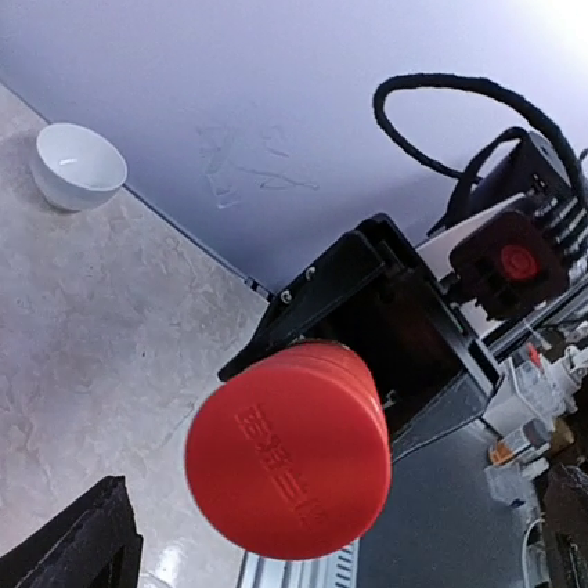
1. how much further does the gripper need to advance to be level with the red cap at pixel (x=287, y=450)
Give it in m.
Something like 0.009 meters.
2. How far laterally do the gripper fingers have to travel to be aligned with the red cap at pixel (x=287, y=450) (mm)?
My estimate is 11 millimeters left.
